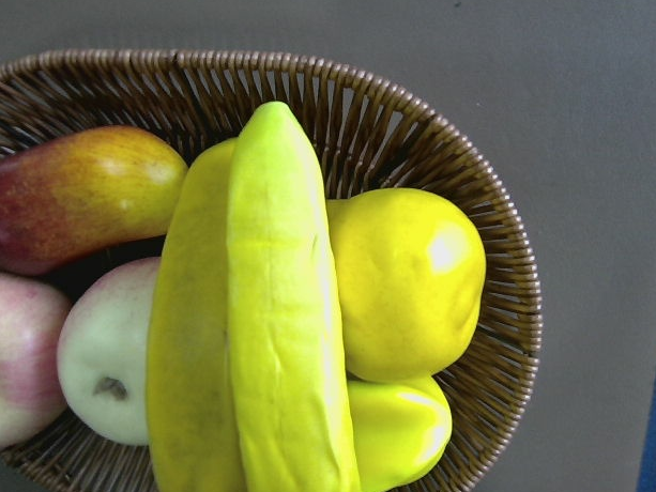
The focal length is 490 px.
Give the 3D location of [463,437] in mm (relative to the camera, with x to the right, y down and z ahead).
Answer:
(63, 89, 231)

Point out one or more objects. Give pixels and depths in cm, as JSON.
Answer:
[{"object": "stubby yellow pear", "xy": [405, 278], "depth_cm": 17.2}, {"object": "yellow-green oblong fruit", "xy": [398, 429], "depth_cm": 19.7}]

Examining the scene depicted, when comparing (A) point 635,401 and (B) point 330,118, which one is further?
(A) point 635,401

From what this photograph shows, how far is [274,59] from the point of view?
194 mm

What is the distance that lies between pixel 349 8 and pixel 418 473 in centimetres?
20.5

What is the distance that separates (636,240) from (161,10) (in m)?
0.253

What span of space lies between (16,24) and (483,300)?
27.5 cm

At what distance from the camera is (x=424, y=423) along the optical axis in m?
0.199

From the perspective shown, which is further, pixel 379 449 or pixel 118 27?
pixel 118 27

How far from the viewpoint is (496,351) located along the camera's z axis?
0.720ft

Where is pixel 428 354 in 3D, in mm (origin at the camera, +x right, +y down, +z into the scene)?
(37, 40, 181)

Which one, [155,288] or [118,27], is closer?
[155,288]

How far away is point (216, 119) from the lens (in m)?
0.231

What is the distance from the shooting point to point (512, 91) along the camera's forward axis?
0.224 meters

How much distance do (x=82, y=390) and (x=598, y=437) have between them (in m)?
0.247

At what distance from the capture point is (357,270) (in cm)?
17.5

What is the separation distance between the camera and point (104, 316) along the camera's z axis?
0.200 metres

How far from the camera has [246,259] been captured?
6.42 inches
